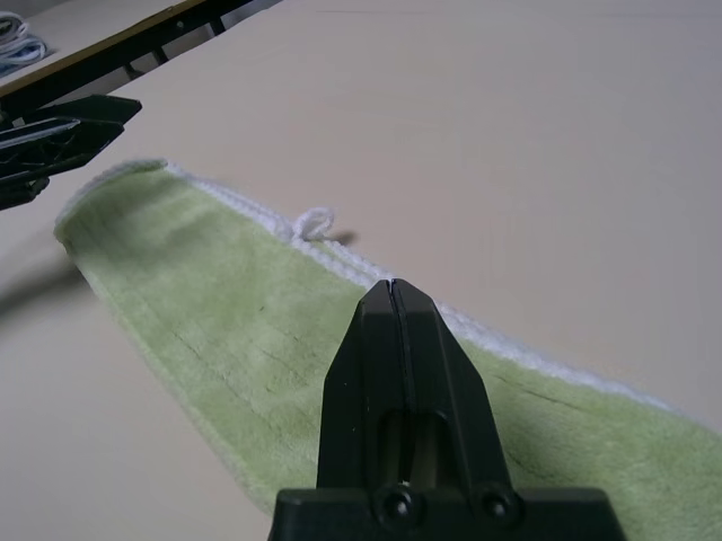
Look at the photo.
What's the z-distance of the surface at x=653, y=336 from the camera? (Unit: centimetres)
20.5 cm

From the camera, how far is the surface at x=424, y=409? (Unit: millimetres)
81 mm

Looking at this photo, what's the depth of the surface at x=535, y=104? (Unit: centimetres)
32.5 cm

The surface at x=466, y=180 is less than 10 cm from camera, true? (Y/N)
N

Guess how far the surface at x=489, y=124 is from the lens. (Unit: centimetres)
32.3 cm

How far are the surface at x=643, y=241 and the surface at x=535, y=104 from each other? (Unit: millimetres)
140 mm

